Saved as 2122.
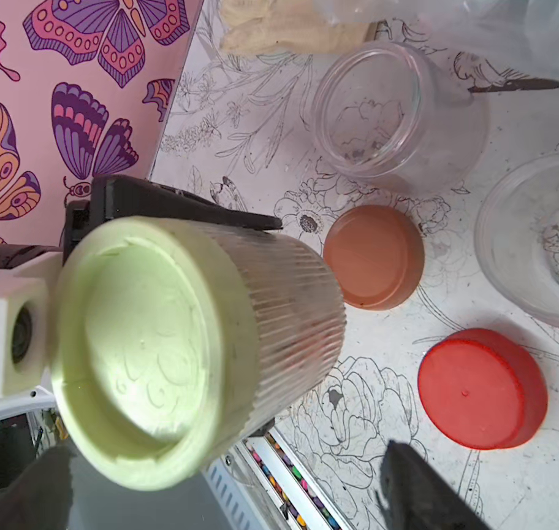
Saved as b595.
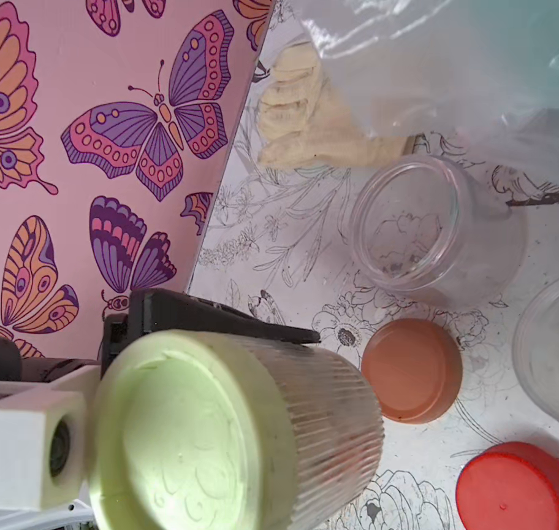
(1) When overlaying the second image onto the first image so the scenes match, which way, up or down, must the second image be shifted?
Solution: Up.
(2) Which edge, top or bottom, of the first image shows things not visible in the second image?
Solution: Bottom.
